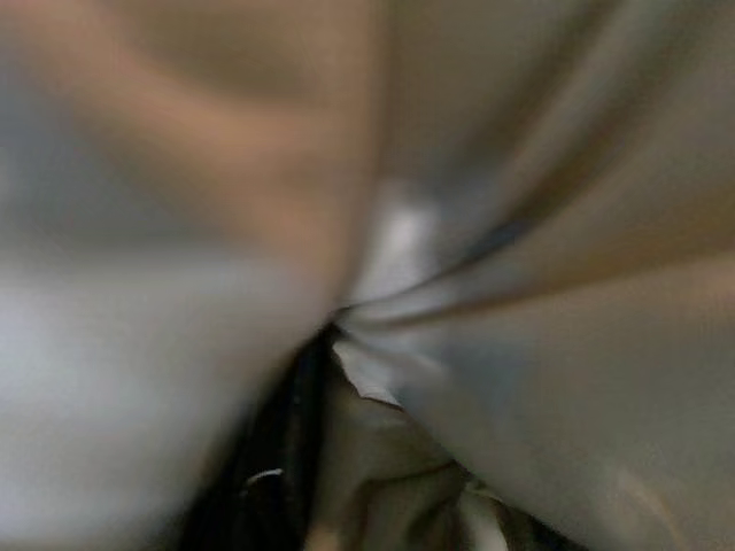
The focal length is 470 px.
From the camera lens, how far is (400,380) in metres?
0.076

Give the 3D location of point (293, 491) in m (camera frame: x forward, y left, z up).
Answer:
(0.068, 0.011, -0.032)

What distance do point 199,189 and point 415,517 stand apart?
0.060m

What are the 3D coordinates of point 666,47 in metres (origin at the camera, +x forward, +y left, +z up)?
(0.069, -0.044, 0.033)

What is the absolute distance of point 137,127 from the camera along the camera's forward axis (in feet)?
0.218

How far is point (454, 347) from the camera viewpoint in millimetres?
70

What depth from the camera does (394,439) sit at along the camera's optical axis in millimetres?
75

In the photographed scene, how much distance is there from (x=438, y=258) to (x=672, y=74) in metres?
0.045

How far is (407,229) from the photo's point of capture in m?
0.068

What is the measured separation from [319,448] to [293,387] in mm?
12

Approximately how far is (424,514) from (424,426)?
13 mm

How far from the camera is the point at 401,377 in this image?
2.98 inches

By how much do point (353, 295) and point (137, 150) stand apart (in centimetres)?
3.7

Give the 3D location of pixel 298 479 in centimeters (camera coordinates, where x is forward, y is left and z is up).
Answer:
(6.9, 1.0, -3.1)

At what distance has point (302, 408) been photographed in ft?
0.229

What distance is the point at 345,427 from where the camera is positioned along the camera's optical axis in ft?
0.245

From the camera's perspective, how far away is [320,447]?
73 millimetres
